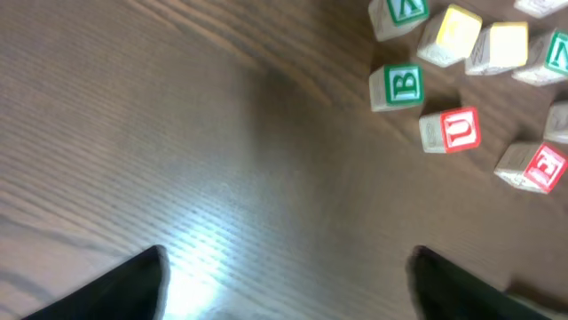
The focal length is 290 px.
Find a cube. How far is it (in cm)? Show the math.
Pixel: (450, 34)
Opposite edges: (426, 26), (472, 46)
Span in the image = sqrt((472 - 426)^2 + (46 - 26)^2) = 50 px
True span: about 4.0 cm
Depth = focal length * true span / span in the image = 290 * 4.0 / 50 = 23.2 cm
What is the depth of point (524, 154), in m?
0.238
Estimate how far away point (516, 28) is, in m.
0.222
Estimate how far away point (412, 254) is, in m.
0.255
